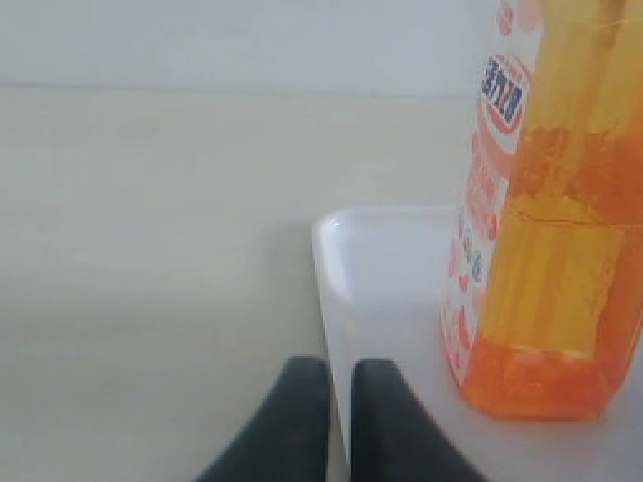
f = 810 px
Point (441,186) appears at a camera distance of 57.7cm.
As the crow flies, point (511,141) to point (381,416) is 23.1cm.
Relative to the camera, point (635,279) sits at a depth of 33.7cm.
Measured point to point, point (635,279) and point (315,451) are 28.0cm apart.
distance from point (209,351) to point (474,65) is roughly 39.4cm
